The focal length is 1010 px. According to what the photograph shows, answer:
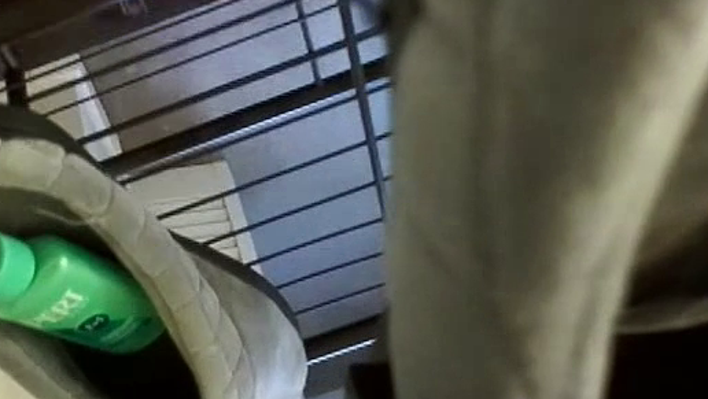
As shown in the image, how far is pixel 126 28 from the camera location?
2.464 feet

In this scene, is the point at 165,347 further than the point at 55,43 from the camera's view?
No

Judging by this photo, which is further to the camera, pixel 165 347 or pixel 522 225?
pixel 165 347

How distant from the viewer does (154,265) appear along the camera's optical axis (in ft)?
1.192

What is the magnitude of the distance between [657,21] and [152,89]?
73.9cm

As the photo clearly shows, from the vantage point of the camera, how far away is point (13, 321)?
1.219 ft

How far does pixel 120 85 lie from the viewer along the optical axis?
2.514 feet

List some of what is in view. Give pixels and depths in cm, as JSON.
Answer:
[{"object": "green bottle", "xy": [76, 295], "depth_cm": 35.8}]

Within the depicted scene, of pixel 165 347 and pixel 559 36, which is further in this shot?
pixel 165 347

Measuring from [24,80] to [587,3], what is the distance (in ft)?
2.248

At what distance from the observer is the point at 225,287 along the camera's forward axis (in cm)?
41.8

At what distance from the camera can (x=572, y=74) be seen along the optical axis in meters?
0.100

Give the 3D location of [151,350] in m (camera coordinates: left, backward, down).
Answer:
(0.085, -0.415, 0.063)

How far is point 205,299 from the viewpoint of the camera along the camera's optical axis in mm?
387

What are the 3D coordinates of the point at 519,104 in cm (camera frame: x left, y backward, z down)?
(-1.6, -10.2, -0.9)

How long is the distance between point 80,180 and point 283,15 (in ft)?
1.550

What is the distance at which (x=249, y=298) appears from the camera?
436mm
